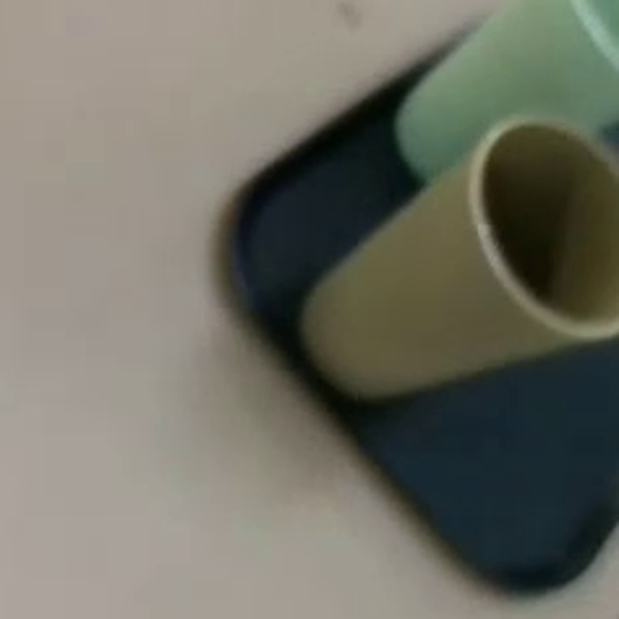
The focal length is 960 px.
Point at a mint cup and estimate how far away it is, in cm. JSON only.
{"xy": [599, 66], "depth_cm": 39.0}
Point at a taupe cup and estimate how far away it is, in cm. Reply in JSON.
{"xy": [484, 265], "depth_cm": 31.5}
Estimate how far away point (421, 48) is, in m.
0.535
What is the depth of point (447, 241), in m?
0.327
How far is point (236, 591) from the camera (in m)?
0.400
